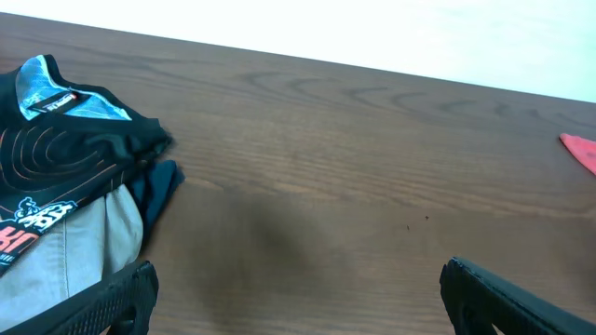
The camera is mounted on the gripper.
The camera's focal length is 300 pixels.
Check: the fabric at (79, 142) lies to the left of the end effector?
yes

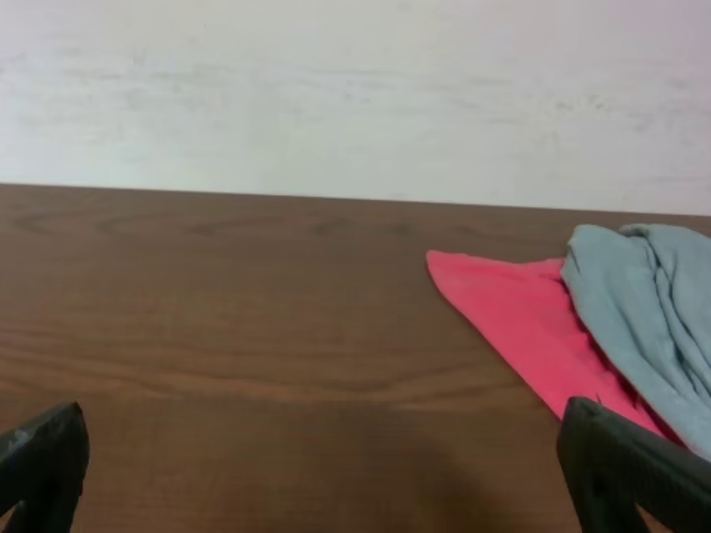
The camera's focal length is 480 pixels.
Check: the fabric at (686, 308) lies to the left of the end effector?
no

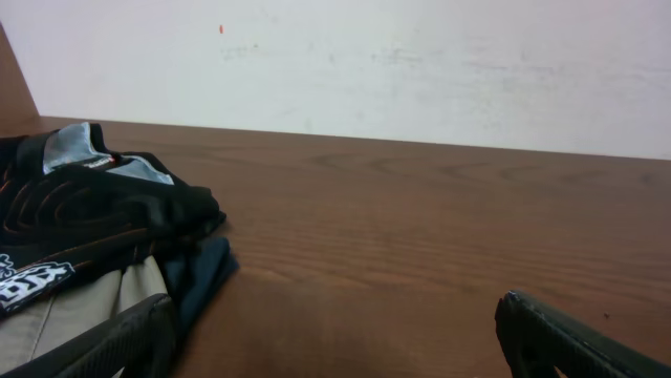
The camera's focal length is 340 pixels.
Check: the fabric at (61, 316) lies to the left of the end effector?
yes

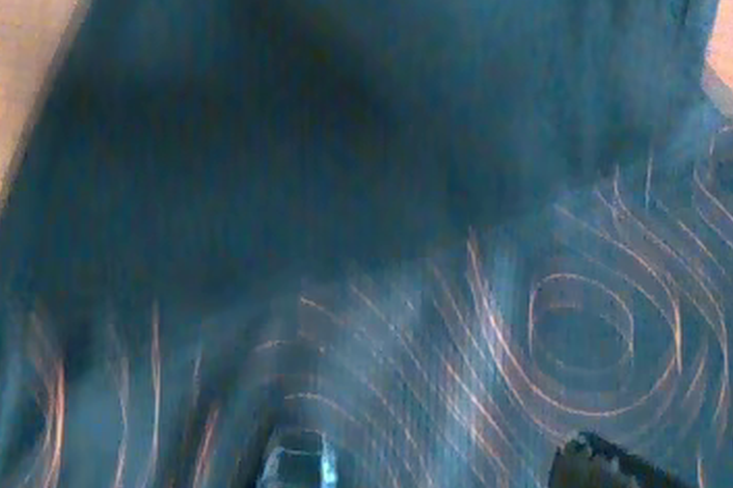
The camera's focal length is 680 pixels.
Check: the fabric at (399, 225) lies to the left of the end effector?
no

